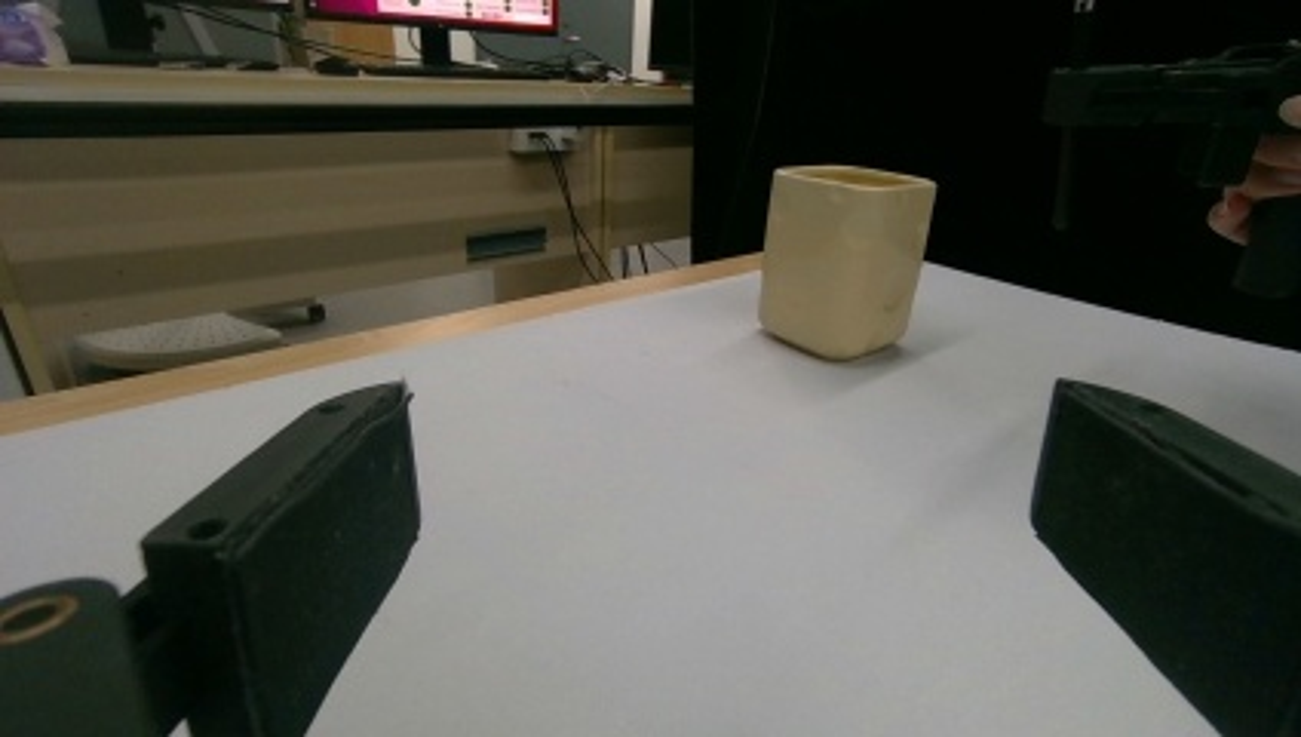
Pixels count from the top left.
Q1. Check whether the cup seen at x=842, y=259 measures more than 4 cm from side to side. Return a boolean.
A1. true

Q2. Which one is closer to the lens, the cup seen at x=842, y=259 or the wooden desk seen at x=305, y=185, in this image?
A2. cup

